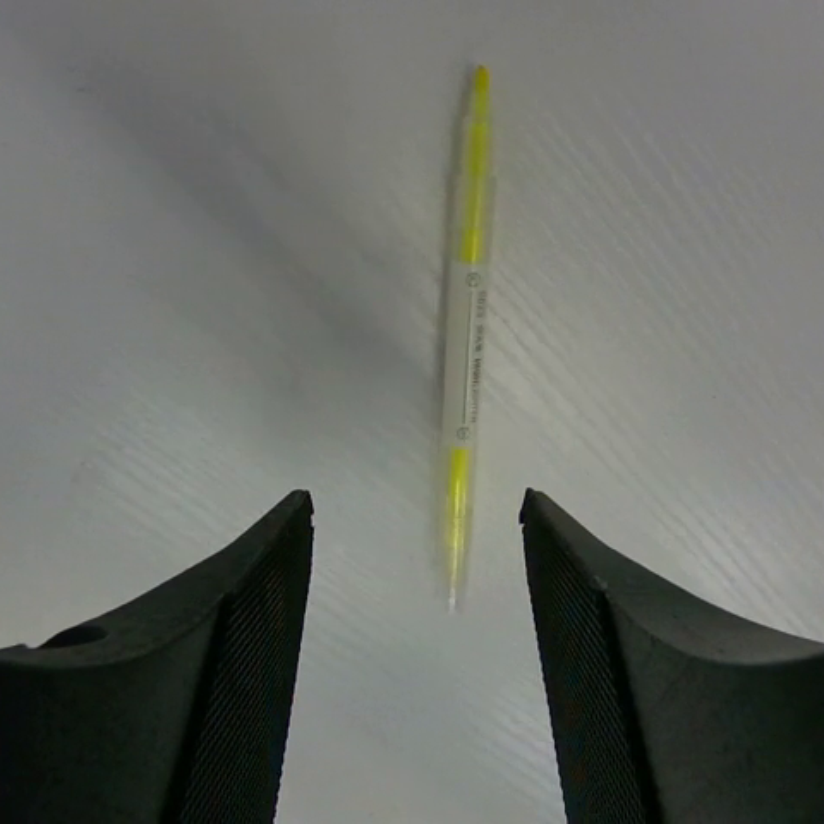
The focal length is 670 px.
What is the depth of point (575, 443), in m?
0.20
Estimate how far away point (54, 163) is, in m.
0.15
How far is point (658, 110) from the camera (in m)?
0.17
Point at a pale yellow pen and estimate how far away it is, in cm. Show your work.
Location: (467, 278)
Edges: (449, 604), (480, 66)
Span in the image = √((480 − 449)² + (604 − 66)²) = 539 px
Actual span ≈ 15.0 cm
Depth = focal length × actual span ÷ span in the image = 670 × 15.0 ÷ 539 = 18.6 cm
